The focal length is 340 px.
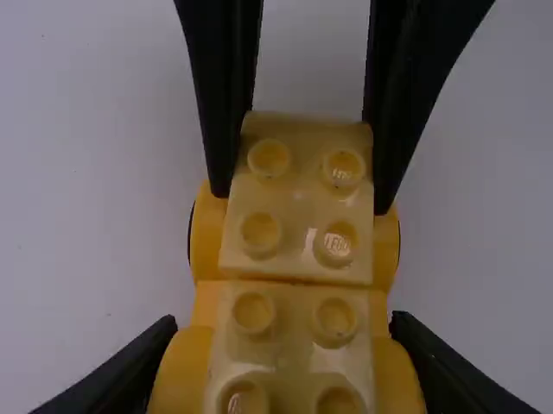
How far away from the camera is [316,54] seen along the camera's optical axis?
18.6 cm

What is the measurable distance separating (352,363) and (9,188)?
146 millimetres

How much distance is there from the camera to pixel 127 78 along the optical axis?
0.563ft

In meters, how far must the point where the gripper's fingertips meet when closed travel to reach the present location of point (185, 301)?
0.04

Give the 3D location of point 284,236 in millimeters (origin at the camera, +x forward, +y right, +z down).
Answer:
(70, 0, 5)

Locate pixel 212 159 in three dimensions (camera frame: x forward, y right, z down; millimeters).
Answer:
(74, -15, -11)

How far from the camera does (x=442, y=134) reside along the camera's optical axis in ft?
0.51

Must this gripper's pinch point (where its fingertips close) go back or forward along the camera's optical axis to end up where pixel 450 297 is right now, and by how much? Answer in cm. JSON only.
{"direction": "forward", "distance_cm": 1.8}

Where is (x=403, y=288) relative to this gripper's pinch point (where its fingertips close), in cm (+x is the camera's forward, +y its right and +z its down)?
(1.9, 4.0, -0.8)

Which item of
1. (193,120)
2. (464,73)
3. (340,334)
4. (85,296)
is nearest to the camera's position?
(340,334)

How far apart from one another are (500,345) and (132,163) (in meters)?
0.15

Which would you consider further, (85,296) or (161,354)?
(85,296)

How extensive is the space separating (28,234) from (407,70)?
5.36 inches

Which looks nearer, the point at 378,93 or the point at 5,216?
the point at 378,93

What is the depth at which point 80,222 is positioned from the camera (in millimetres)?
126

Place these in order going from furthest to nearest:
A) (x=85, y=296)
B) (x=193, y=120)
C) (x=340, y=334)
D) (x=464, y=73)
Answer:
(x=464, y=73) > (x=193, y=120) > (x=85, y=296) > (x=340, y=334)

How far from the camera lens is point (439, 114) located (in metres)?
0.16

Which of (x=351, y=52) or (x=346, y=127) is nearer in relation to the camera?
(x=346, y=127)

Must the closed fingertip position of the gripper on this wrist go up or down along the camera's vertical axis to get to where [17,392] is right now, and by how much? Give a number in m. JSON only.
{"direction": "down", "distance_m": 0.018}

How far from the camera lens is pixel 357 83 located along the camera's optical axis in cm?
17.2

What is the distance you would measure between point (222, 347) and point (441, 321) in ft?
0.26

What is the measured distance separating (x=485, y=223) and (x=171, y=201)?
0.12m

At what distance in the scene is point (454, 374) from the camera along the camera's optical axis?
6.0 cm

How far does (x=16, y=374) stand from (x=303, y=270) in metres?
0.10

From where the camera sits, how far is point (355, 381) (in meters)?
0.06

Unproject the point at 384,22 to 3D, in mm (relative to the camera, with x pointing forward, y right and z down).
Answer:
(88, 26, -49)

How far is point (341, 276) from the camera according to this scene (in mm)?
67
